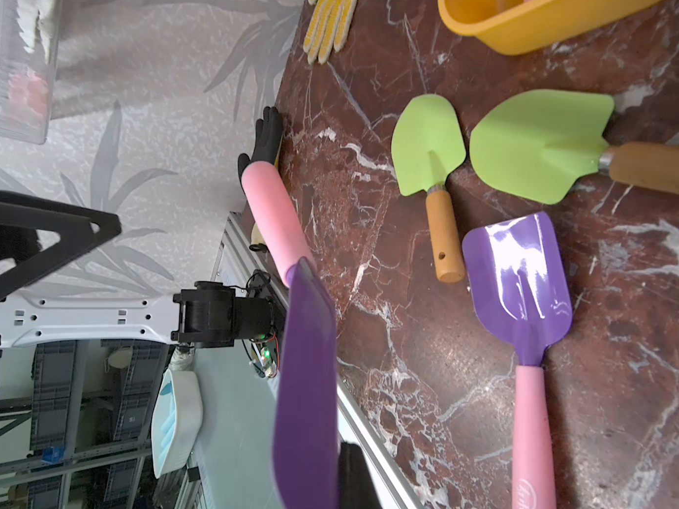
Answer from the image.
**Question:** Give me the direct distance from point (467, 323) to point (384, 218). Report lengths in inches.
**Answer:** Roughly 5.7in

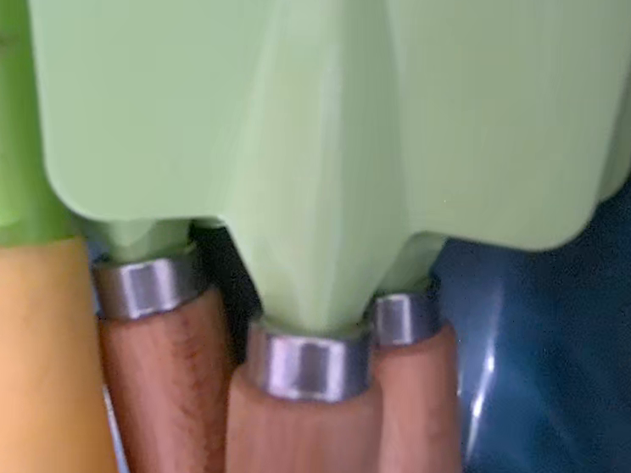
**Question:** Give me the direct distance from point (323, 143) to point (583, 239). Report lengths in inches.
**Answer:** Roughly 1.9in

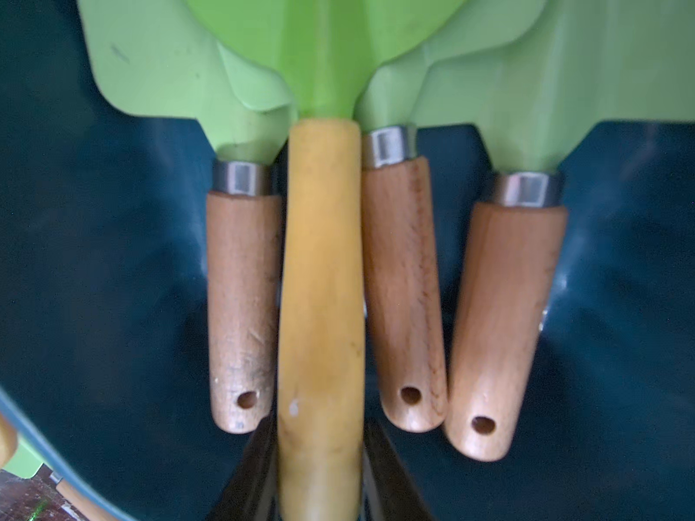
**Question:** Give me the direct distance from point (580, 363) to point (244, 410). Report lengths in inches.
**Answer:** Roughly 4.6in

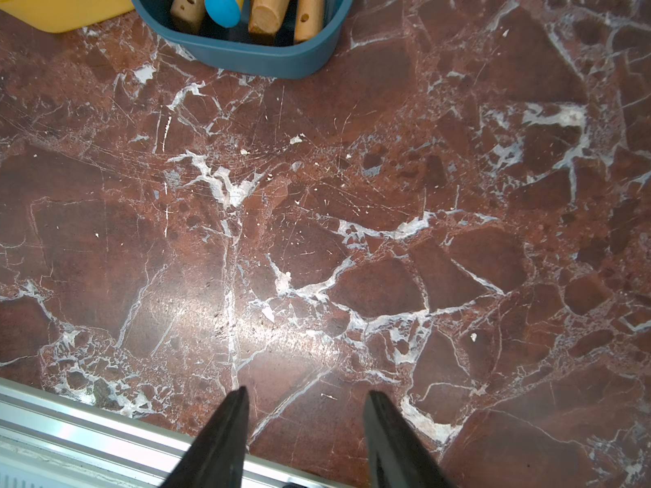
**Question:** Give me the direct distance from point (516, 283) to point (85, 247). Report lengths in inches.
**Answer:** Roughly 16.9in

